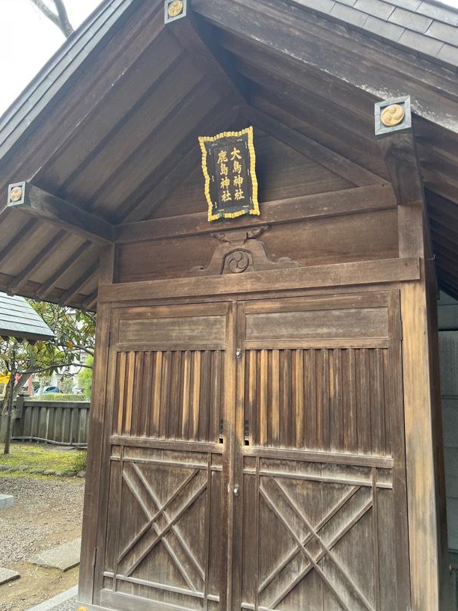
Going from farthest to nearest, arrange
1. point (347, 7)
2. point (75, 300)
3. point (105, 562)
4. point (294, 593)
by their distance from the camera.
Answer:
point (75, 300), point (105, 562), point (294, 593), point (347, 7)

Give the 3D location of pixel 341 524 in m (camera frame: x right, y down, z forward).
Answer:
(0.79, 1.53, 3.08)

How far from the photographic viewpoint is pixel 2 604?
452cm

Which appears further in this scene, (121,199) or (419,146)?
(121,199)

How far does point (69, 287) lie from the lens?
5.22 m

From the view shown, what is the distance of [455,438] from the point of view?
530 cm

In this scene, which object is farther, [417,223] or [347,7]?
[417,223]

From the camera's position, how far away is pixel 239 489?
11.2 feet

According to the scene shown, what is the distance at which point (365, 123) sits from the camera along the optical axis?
3.02 meters

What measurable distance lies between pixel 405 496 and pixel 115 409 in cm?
248

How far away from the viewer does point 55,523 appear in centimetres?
721

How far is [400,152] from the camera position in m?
2.55

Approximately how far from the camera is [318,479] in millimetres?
3182

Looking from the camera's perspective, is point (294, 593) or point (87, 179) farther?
point (87, 179)

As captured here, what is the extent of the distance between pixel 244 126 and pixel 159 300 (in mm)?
1728

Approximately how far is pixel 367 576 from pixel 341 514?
399mm

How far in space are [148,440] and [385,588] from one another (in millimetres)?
2065

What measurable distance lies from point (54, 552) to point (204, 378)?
4131mm

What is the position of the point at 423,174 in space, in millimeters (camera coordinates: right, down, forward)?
(1368, -919, 3114)

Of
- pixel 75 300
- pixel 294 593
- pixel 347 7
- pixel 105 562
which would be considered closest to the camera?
pixel 347 7

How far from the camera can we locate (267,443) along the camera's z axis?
340 centimetres

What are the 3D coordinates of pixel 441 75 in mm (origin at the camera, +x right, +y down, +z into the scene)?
(1122, -1215, 2344)

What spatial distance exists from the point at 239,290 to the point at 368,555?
2.11 m
